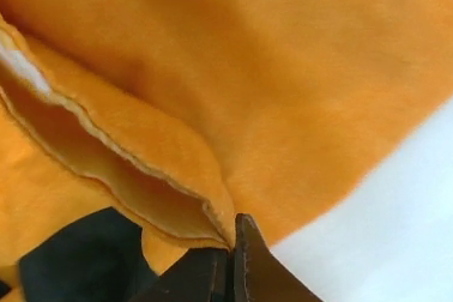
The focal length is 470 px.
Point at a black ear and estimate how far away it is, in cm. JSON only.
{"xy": [92, 261], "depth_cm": 19.3}
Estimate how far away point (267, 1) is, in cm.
17.3
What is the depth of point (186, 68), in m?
0.18
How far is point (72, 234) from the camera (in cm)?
19.5
